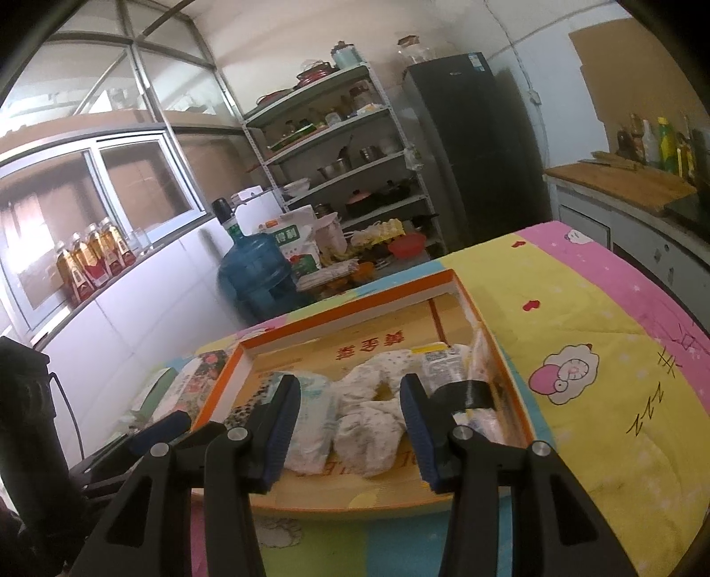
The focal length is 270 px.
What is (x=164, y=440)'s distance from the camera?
159mm

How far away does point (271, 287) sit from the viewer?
106.1cm

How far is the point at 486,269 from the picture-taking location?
31.0 cm

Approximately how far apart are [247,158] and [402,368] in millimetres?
2294

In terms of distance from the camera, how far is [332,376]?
0.272 meters

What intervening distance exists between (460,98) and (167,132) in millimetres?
1675

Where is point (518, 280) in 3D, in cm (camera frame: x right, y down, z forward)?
(18.6, -3.4, 26.5)

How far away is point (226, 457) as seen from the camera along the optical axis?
64 millimetres

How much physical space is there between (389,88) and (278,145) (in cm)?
98.2

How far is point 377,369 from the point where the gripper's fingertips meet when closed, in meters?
0.093

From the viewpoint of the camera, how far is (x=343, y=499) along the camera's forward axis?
0.157 m

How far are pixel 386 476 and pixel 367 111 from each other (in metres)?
2.007

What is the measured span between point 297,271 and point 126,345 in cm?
82.7

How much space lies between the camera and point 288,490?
0.176m

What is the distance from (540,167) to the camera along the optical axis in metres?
1.390

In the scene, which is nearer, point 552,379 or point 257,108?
point 552,379

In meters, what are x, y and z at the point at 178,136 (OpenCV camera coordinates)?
(-0.994, -0.996, 1.079)

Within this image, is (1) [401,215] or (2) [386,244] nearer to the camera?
(2) [386,244]

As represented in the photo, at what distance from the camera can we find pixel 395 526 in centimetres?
12.7

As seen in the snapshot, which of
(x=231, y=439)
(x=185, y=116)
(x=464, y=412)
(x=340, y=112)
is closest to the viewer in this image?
(x=231, y=439)

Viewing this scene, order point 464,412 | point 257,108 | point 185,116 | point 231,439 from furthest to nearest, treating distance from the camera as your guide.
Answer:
point 257,108 → point 185,116 → point 464,412 → point 231,439

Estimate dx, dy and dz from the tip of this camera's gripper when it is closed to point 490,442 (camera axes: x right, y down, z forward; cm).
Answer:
(4.3, 0.5, -5.8)

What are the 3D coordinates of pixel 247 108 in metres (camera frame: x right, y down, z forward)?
(-0.889, -1.715, 1.726)

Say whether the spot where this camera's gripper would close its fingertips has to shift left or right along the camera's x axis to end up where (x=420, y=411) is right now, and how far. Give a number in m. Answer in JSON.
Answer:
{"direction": "right", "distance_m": 0.023}

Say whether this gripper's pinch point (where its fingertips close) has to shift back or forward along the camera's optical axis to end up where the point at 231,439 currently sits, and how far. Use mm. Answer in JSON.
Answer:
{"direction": "back", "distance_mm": 57}

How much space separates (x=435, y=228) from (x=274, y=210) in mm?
1174

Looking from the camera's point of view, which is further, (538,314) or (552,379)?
(538,314)
